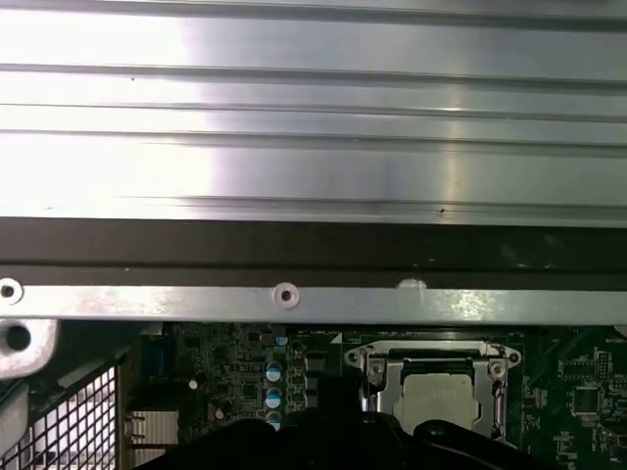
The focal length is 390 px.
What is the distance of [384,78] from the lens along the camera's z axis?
0.235 metres

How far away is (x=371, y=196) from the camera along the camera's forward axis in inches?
9.71

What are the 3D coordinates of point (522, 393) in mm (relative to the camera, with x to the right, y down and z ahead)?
(125, 90, 228)

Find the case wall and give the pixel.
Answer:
(313,157)

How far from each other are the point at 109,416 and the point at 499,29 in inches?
11.84

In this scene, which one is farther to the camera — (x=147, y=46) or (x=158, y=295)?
(x=147, y=46)

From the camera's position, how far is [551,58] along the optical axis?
0.237 metres

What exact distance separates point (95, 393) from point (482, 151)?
0.813 ft

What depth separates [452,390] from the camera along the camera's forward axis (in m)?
0.218

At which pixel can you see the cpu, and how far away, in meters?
(443, 399), 0.218 meters

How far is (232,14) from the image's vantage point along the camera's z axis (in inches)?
9.01

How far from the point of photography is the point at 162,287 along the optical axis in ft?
0.230

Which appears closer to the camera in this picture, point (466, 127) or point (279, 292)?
point (279, 292)

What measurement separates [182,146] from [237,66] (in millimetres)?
58

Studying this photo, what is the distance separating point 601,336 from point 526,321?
8.20 inches

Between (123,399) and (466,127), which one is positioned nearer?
(123,399)

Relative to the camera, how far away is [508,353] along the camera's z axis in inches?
8.88

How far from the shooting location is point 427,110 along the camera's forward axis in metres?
0.237

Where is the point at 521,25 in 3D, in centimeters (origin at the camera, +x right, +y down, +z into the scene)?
(12.8, -13.1, 23.5)
